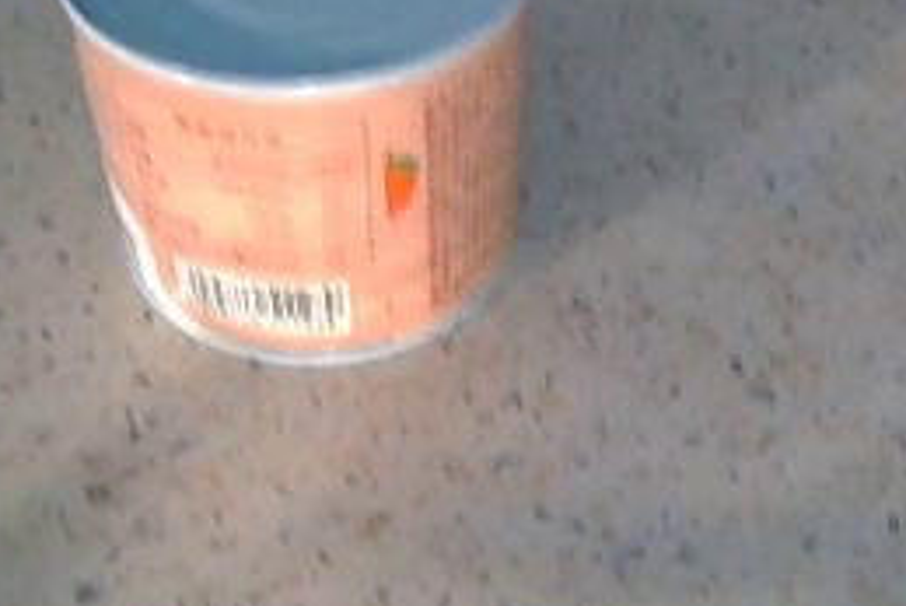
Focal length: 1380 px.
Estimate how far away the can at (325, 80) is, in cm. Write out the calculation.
Physical size: about 6.6 cm
Opposite edges: (85, 80), (522, 80)
Apparent size = 522 - 85 = 437 px
Depth = focal length * physical size / apparent size = 1380 * 6.6 / 437 = 20.8 cm
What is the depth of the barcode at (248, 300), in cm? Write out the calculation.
Physical size: about 2.7 cm
Opposite edges: (187, 293), (346, 313)
Apparent size = sqrt((346 - 187)^2 + (313 - 293)^2) = 160 px
Depth = focal length * physical size / apparent size = 1380 * 2.7 / 160 = 23.3 cm
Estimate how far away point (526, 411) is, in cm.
23.2
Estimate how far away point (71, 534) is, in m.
0.210
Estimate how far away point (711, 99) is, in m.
0.290
